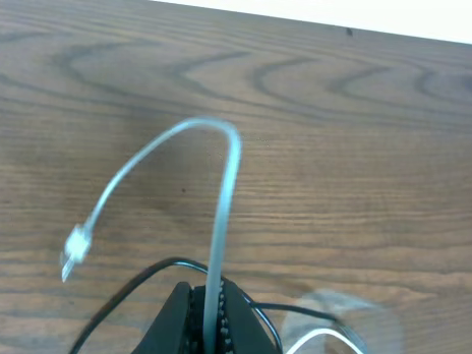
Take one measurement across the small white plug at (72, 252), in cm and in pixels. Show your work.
Actual size ≈ 3.6 cm
Opposite edges: (62, 273), (84, 231)
Size in pixels = √((84 - 62)² + (273 - 231)²) = 47 px
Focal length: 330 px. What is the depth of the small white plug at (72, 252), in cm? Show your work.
Depth = focal length × actual size / size in pixels = 330 × 3.6 / 47 = 25.3 cm
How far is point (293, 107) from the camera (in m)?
0.371
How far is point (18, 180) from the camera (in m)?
0.270
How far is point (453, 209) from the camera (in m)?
0.373
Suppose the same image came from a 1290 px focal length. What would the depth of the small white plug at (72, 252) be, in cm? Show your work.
Depth = focal length × actual size / size in pixels = 1290 × 3.6 / 47 = 98.8 cm
